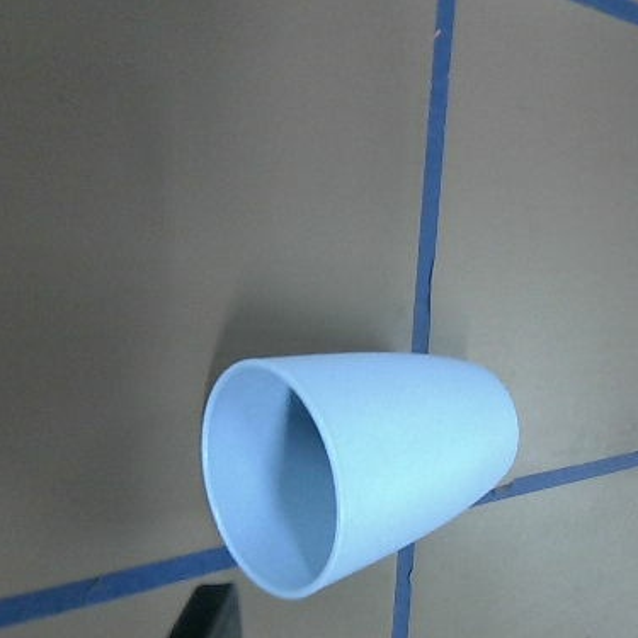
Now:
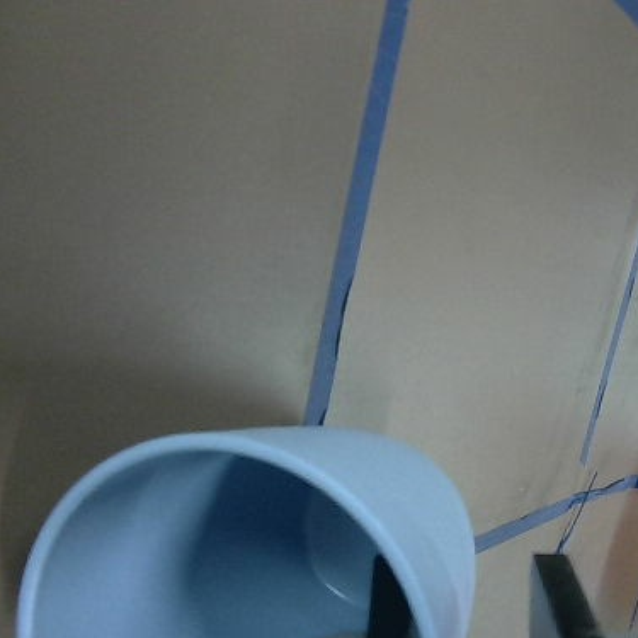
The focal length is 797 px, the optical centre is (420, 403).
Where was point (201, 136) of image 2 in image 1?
[311, 180]
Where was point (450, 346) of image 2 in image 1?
[527, 305]
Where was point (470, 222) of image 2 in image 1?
[529, 211]
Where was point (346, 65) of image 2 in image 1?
[404, 120]
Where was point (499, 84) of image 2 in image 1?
[536, 108]
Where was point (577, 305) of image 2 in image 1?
out of view
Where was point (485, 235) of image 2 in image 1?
[545, 219]
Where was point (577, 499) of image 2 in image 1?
out of view
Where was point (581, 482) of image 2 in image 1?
out of view
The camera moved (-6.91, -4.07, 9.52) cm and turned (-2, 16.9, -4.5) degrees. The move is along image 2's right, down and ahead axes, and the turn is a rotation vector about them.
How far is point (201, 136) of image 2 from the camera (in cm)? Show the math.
In image 1: (311, 180)
Lens distortion: small
Without the rotation = (311, 180) rotated by (2, -16.9, 4.5) degrees = (73, 110)
Shift in x = 73 - 201 = -128 px
Pixels from centre = 73 - 420 = -347 px
Depth = (focal length * move right - pixels from centre * move ahead) / shift = (797 * (-6.91) - (-347) * 9.52) / (-128) = (-5507.27 - (-3303.44)) / (-128) = -2203.83 / (-128) = 17.2 cm
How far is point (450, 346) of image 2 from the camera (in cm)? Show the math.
In image 1: (527, 305)
Lens distortion: small
Without the rotation = (527, 305) rotated by (2, -16.9, 4.5) degrees = (299, 276)
Shift in x = 299 - 450 = -151 px
Pixels from centre = 299 - 420 = -121 px
Depth = (focal length * move right - pixels from centre * move ahead) / shift = (797 * (-6.91) - (-121) * 9.52) / (-151) = (-5507.27 - (-1151.92)) / (-151) = -4355.35 / (-151) = 28.8 cm
